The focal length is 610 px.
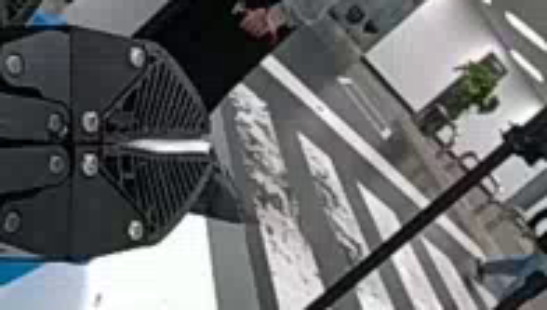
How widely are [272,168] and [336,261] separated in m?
0.67

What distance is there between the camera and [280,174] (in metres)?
3.67

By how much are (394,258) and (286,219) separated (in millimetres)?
1412

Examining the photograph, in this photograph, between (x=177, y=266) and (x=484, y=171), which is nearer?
(x=177, y=266)

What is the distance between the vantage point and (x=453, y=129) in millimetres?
6924

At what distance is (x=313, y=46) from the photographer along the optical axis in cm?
741.0

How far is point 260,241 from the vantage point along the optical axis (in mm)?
2827

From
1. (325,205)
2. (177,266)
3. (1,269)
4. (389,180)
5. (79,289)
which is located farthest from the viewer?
(389,180)

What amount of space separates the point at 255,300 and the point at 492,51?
5.28 m

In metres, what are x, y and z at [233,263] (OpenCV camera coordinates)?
(-0.147, 0.433, 2.509)

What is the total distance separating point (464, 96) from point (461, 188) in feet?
17.22

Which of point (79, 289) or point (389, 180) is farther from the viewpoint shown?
point (389, 180)

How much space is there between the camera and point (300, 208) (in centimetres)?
353.5

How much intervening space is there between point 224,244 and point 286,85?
124.29 inches

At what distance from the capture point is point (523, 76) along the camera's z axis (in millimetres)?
6523

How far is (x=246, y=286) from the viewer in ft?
8.03

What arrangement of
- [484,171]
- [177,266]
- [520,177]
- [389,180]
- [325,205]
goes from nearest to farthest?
1. [177,266]
2. [484,171]
3. [325,205]
4. [389,180]
5. [520,177]

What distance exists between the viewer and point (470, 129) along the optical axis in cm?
681.6

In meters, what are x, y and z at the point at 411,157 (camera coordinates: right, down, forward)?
(1.671, 0.036, 7.184)

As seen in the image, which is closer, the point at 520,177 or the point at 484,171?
the point at 484,171

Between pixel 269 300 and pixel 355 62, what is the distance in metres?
5.24

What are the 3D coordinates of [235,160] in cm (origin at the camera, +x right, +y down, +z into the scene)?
(-18.0, 2.8, 328.9)

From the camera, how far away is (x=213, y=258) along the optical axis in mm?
2427
